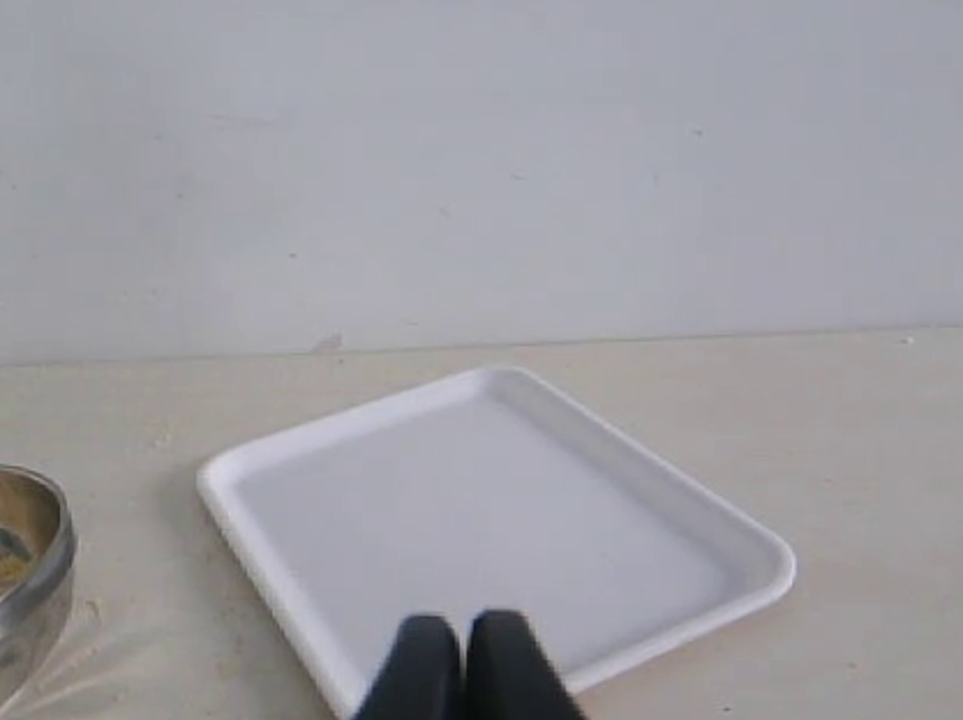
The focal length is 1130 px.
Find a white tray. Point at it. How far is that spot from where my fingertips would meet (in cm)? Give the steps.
Where the fingertips would meet: at (463, 692), depth ~ 12.0 cm
White tray: at (465, 495), depth ~ 55.2 cm
Ahead = object depth - fingertip depth = 55.2 - 12.0 = 43.2 cm
Right of the fingertips ~ -0.1 cm
Down from the fingertips ~ 1.9 cm
Distance = sqrt(ahead**2 + right**2 + down**2) = sqrt(43.2**2 + (-0.1)**2 + 1.9**2) = 43.2 cm
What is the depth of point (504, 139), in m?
0.64
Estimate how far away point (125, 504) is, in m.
0.58
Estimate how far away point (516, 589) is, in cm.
48.0
